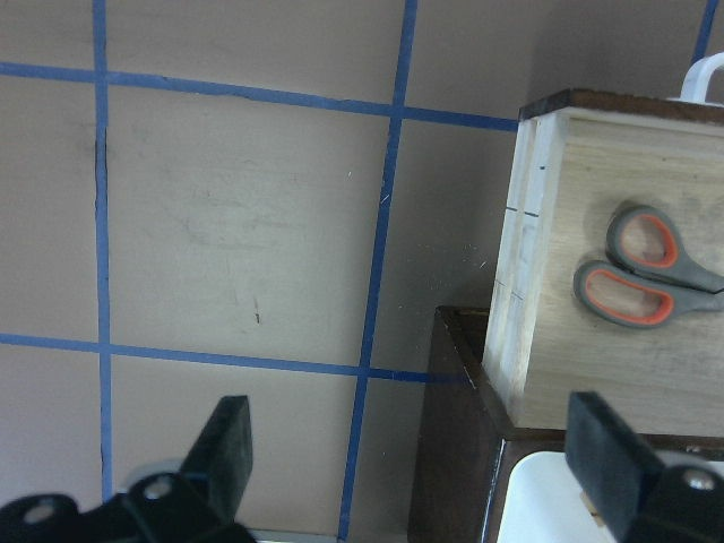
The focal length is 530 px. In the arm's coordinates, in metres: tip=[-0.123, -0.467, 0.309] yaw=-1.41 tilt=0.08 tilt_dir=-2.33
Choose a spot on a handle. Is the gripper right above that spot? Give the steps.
Handle: pixel (695, 87)
Where the gripper would land: (374, 220)
Offset right in the image: about 0.177 m
Offset up in the image: about 0.096 m
Image right, in the arm's axes = (cos(yaw), sin(yaw)) = (cos(-1.41), sin(-1.41)) = (0.160, -0.987)
Image up, in the arm's axes = (-sin(yaw), cos(yaw)) = (0.987, 0.160)
Move = offset right * image right + offset up * image up = 0.177 * (0.160, -0.987) + 0.096 * (0.987, 0.160) = (0.123, -0.159) m
New position = tip + move = (-0.123, -0.467) + (0.123, -0.159) = (0.000, -0.626) m
Length of the move = sqrt(0.123^2 + (-0.159)^2) = 0.201 m
Lined up (within 0.02 m)? 0.201 >= 0.02, so no
